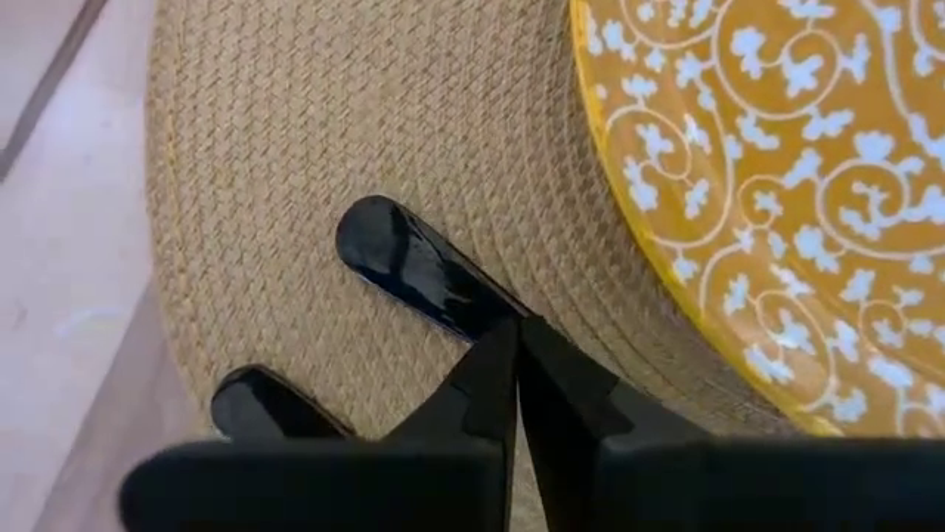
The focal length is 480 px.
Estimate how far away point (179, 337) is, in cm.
12.1
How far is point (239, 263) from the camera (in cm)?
11.9
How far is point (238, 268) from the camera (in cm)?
11.9
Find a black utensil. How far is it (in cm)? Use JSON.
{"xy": [415, 269], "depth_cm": 11.1}
